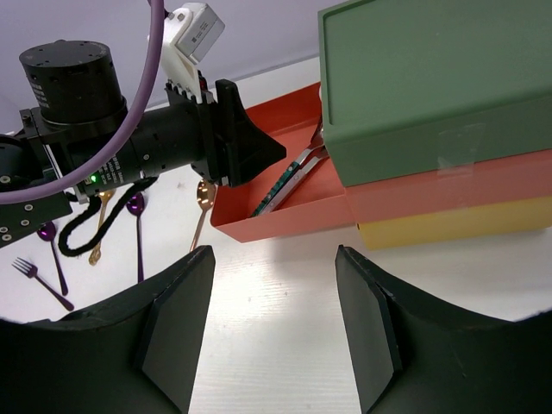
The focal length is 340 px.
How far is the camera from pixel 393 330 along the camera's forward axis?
0.074 meters

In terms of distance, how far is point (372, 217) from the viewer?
35.0 centimetres

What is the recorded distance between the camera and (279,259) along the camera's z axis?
18.60 inches

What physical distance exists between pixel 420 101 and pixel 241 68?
1.927 feet

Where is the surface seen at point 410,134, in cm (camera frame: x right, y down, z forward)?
(10.3, -5.3, 25.3)

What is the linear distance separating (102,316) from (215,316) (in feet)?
1.359

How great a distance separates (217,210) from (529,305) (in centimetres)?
34.2

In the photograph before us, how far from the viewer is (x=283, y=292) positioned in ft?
1.458

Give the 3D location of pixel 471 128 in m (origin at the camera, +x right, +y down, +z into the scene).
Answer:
(0.144, -0.056, 0.245)

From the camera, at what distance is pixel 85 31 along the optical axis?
0.696m

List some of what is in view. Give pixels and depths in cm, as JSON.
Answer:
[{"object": "copper spoon", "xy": [205, 203], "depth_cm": 56.2}, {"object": "purple spoon", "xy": [136, 212], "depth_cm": 62.4}, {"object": "bare worktop", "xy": [276, 345], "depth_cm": 41.2}, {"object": "yellow box", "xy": [448, 224], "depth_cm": 35.8}, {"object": "purple fork", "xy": [39, 280], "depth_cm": 63.8}]

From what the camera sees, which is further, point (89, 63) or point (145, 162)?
point (145, 162)

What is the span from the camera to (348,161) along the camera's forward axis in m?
0.279

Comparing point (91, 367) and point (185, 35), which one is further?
point (185, 35)

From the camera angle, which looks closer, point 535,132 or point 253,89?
point 535,132

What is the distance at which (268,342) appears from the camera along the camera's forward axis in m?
0.418

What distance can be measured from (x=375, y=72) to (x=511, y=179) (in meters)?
0.150

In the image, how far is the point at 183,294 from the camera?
10.3 cm
